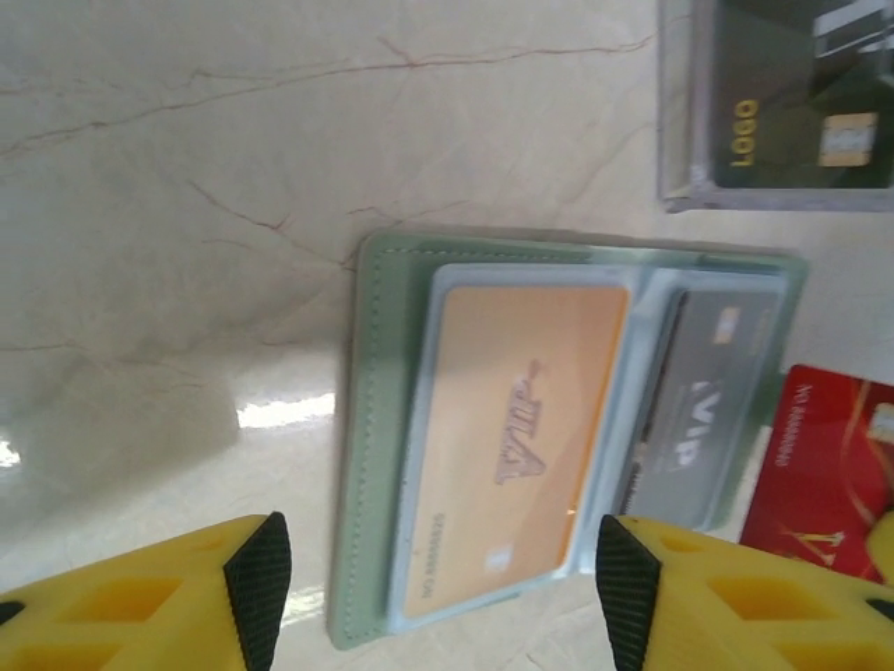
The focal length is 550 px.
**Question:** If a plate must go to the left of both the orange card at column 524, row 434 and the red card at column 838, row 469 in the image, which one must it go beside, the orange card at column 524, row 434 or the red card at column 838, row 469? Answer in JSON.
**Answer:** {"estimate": "the orange card"}

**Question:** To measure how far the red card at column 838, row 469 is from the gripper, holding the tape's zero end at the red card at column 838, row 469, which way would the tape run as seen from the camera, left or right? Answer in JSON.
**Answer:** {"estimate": "left"}

